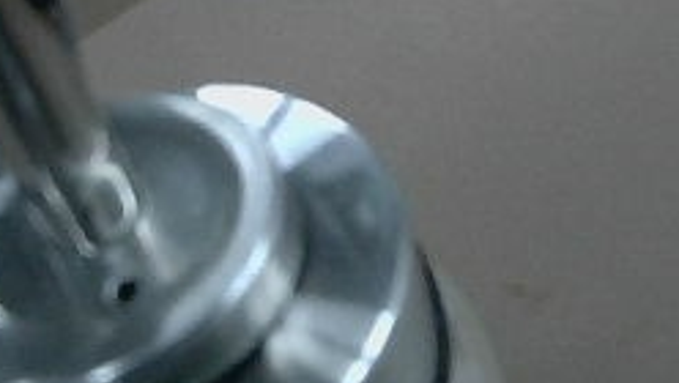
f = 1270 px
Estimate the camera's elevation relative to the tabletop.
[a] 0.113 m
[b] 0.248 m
b
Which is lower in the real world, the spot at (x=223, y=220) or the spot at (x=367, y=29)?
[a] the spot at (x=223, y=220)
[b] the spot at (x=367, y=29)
b
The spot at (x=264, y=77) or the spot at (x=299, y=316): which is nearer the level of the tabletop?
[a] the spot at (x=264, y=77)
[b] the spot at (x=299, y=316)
a
